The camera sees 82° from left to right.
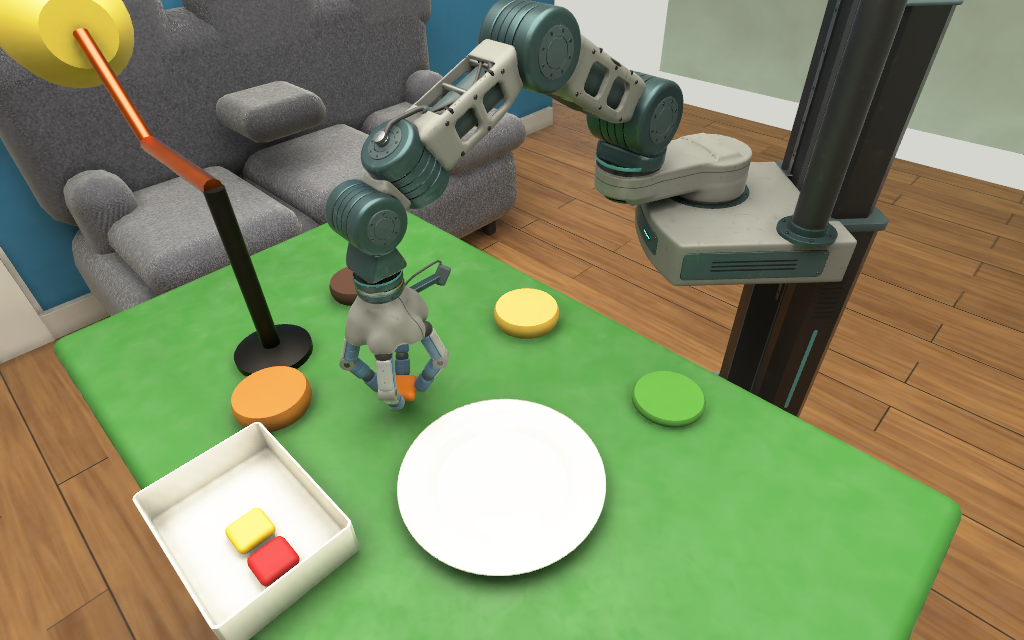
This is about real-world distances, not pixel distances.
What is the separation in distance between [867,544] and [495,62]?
2.277ft

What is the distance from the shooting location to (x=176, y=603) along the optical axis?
4.762 ft

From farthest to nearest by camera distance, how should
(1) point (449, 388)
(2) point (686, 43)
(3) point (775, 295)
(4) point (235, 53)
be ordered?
(2) point (686, 43), (4) point (235, 53), (3) point (775, 295), (1) point (449, 388)

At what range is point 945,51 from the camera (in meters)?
3.33

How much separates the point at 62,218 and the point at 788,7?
409.2 cm

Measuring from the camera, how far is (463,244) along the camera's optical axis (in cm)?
120.1

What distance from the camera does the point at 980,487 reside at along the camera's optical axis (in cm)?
165.3

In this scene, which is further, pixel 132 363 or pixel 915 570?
pixel 132 363

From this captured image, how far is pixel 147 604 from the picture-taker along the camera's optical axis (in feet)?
4.76

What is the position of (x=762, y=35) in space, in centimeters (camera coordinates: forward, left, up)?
(397.0, -168.4, 191.2)

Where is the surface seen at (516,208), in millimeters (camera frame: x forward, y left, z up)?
(2959, -23, 559)

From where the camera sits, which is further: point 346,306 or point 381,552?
point 346,306

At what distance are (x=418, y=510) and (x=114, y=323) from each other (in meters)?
0.70

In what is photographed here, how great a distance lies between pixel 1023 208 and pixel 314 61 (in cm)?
331.2

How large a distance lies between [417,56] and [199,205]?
120.8cm

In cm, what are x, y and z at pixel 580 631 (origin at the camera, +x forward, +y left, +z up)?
(61.2, -7.1, -32.3)

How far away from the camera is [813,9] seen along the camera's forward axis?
3690 mm

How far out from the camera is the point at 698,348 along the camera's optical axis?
2125 mm

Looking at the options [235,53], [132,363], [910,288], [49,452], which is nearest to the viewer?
[132,363]

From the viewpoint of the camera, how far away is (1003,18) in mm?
3103

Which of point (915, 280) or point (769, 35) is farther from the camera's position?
point (769, 35)

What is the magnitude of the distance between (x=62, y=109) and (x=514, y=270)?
162.8cm

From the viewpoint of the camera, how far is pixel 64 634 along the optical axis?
4.593 feet
